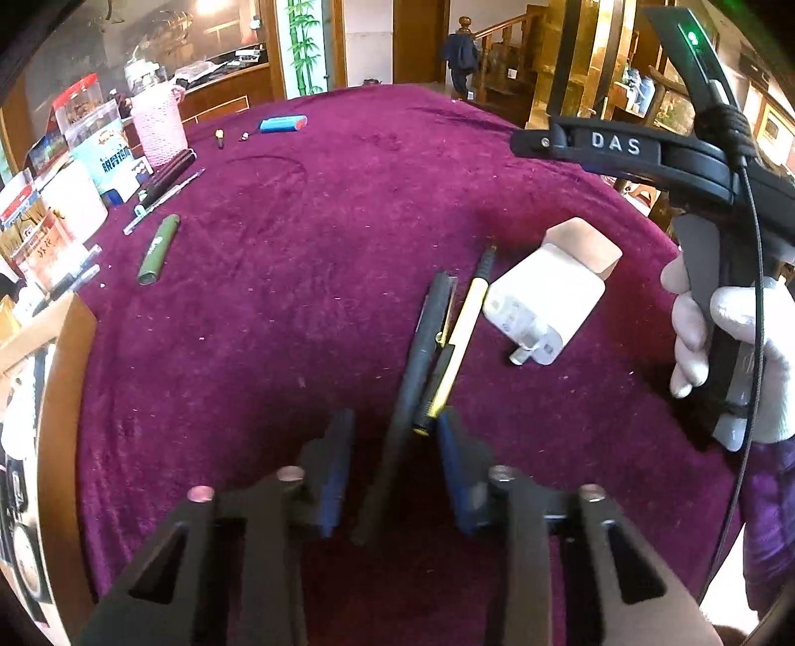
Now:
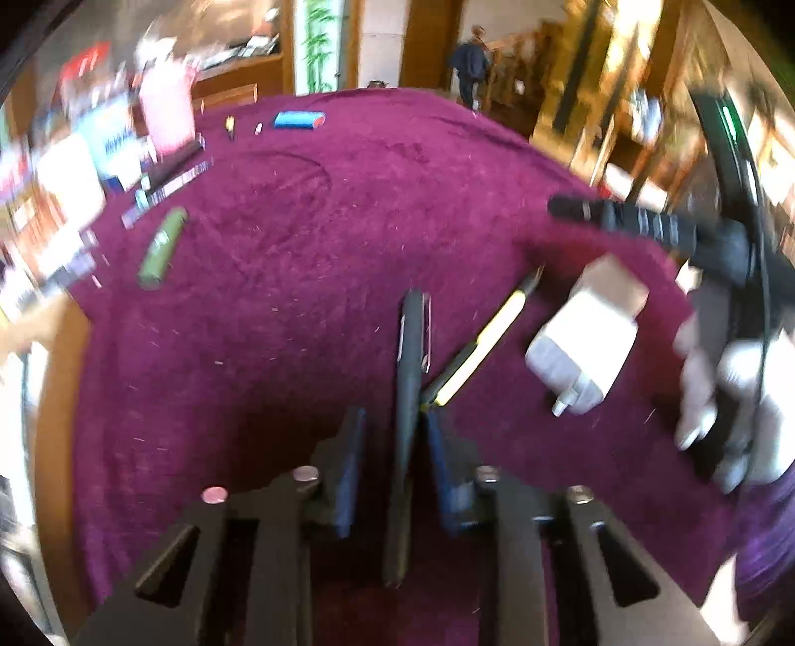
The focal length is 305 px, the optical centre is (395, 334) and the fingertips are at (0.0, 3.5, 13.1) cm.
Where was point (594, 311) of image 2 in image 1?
[555, 267]
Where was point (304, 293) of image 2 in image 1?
[276, 273]
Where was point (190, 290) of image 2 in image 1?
[181, 281]
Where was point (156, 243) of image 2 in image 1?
[152, 245]
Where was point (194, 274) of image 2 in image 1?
[184, 268]
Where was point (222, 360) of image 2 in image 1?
[205, 336]
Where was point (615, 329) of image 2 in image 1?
[580, 283]
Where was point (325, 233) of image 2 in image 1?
[298, 221]
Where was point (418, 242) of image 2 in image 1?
[382, 220]
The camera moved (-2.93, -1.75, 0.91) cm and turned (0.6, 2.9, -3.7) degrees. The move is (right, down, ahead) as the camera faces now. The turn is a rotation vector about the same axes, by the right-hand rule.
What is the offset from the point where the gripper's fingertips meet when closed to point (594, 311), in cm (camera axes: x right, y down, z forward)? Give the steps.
In image 1: (555, 267)
Lens distortion: too large to triangulate
Estimated depth ≈ 13.8 cm
Right of the camera ≈ 10.6 cm
Down from the camera ≈ -1.2 cm
From the fingertips = (right, down, depth) - fingertips = (10.6, -1.2, 13.8) - (0.0, 3.5, 13.1) = (10.6, -4.7, 0.7) cm
If I closed now, would that point be between the fingertips? no
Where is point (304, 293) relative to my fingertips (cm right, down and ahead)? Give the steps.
In image 1: (276, 273)
Lens distortion: too large to triangulate
Estimated depth ≈ 16.2 cm
Right of the camera ≈ -5.0 cm
Down from the camera ≈ -2.3 cm
From the fingertips = (right, down, depth) - fingertips = (-5.0, -2.3, 16.2) - (0.0, 3.5, 13.1) = (-5.0, -5.8, 3.1) cm
If I closed now, would that point be between the fingertips? no
